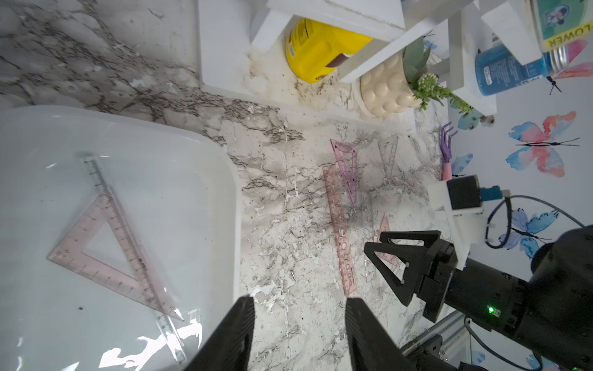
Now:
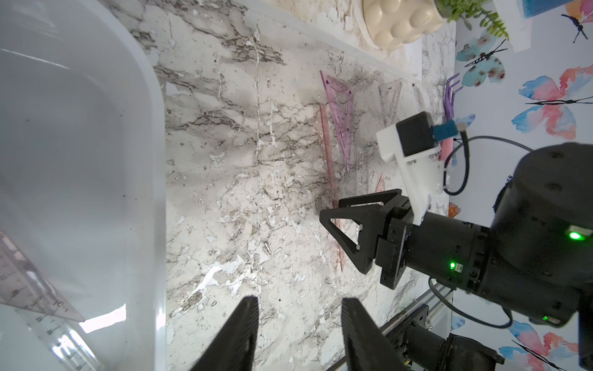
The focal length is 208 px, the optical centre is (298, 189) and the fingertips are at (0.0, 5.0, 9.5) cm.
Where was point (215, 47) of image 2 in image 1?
[259, 137]
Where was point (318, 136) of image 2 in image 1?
[330, 187]
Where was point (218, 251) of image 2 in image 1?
[258, 277]
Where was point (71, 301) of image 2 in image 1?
[177, 307]
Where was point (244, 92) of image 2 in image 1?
[277, 162]
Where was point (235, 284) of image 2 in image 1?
[270, 303]
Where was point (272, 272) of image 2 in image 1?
[296, 295]
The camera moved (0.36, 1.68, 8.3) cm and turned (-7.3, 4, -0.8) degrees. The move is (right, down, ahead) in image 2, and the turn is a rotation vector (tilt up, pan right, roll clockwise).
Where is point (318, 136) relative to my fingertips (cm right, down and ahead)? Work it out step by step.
In image 1: (330, 187)
Lens distortion: small, but non-square pixels can throw off triangulation
Depth by eye ≈ 26.9 cm
Right of the camera ≈ 2.6 cm
Down from the camera ≈ -6.3 cm
From the fingertips = (right, down, depth) - fingertips = (2.6, -6.3, 26.9) - (0.0, 5.0, 9.5) = (2.6, -11.3, 17.4) cm
Between the fingers? no
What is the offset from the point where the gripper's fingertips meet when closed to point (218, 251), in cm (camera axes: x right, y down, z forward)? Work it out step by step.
In image 1: (258, 277)
Lens distortion: small
Corrected for the turn = (258, 277) rotated by (7.3, -4, 0.8) degrees = (244, 248)
Parallax in x = 244 - 218 = 26 px
Pixels from centre = 244 - 298 = -54 px
Depth = (focal length · move right - pixels from centre · move ahead) / parallax = (208 · 0.36 - (-54) · 8.3) / 26 = (74.88 - (-448.2)) / 26 = 523.08 / 26 = 20.1 cm
Right of the camera ≈ -7.8 cm
Down from the camera ≈ 5.7 cm
From the fingertips = (right, down, depth) - fingertips = (-7.8, 5.7, 20.1) - (0.0, 5.0, 9.5) = (-7.8, 0.7, 10.6) cm
Between the fingers? no
